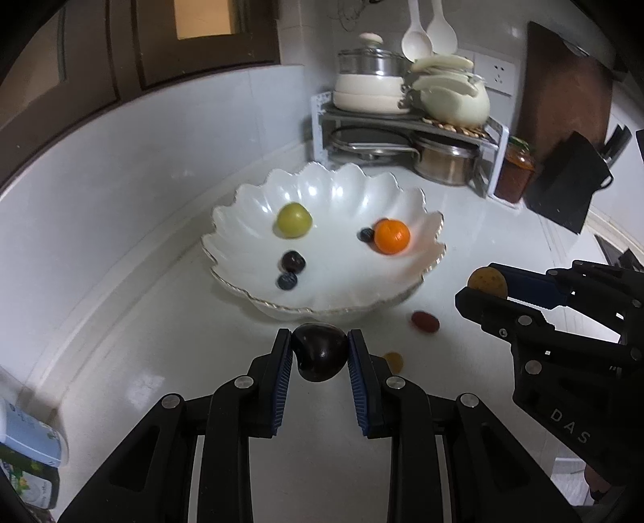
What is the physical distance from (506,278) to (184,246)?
397 millimetres

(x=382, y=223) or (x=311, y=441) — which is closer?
(x=311, y=441)

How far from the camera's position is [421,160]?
461 millimetres

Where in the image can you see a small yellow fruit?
[393,361]

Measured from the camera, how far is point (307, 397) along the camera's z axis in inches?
7.97

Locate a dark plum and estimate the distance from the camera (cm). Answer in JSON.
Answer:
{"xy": [320, 352], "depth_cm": 10.6}

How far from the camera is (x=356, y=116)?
0.41 meters

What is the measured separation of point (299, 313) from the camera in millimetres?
196

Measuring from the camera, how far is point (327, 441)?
17.3 centimetres

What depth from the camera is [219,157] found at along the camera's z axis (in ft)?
1.17

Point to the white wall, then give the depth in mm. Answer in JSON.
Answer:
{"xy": [121, 173], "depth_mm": 218}

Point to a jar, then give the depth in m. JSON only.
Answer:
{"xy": [515, 173], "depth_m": 0.362}

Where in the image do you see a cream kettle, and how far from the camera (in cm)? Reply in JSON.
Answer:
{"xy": [451, 97], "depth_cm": 32.9}

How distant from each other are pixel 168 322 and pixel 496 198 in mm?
646

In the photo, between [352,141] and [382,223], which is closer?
[382,223]

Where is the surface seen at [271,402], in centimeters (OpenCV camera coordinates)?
(-1.5, 4.2, 7.1)

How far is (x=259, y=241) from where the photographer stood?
0.33m

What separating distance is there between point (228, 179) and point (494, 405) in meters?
0.50

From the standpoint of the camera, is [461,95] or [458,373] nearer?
[458,373]

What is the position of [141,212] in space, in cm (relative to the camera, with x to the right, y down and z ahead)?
(-24.4, -8.4, 27.0)

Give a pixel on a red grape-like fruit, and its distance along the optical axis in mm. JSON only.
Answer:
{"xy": [425, 321], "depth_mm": 235}

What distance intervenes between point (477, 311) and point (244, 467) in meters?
0.12

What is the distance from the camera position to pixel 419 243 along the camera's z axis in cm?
28.0
